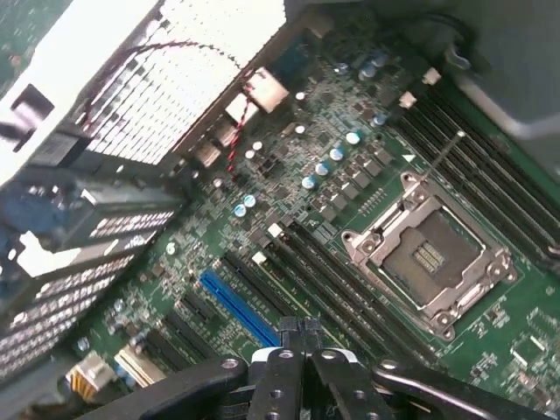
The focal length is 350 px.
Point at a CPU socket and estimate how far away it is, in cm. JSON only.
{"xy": [426, 254], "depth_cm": 23.1}
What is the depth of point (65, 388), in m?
0.238
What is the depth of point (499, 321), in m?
0.231
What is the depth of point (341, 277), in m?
0.237
